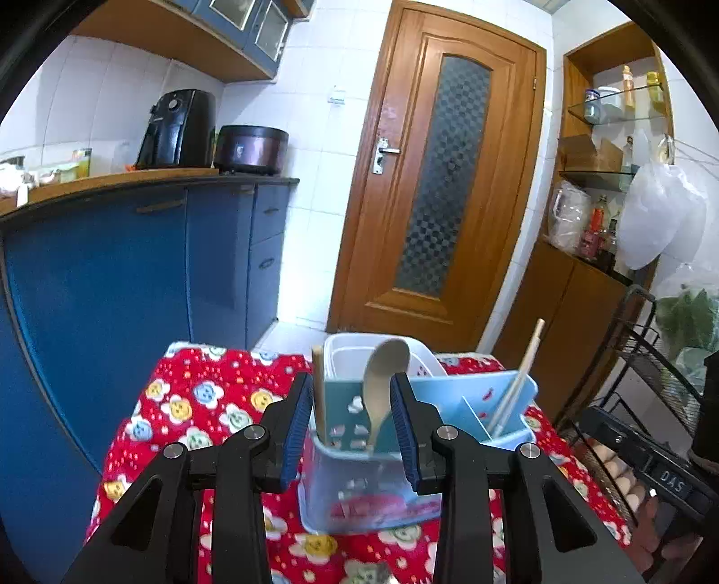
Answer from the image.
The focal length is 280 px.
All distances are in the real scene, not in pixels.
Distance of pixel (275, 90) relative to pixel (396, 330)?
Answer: 1434 mm
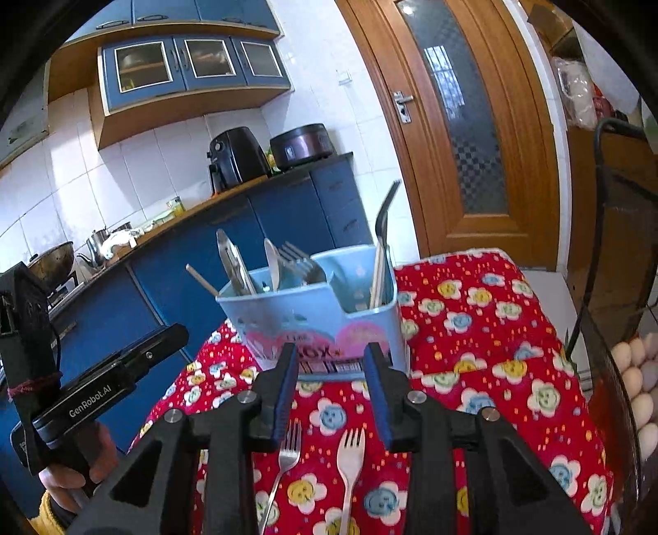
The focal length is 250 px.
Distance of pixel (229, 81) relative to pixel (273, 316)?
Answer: 1254 mm
